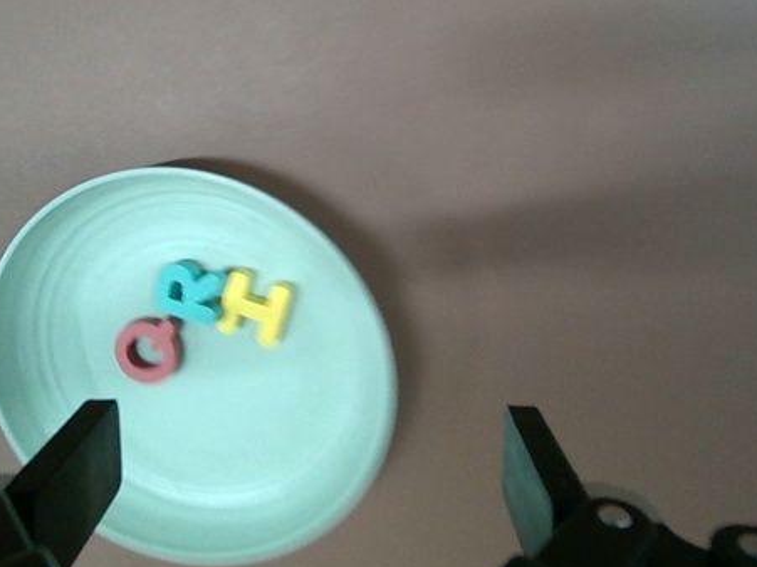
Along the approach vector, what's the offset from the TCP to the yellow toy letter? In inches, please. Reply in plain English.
Still 5.6 inches.
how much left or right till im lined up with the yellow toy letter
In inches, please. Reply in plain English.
Best guess: 1.7 inches left.
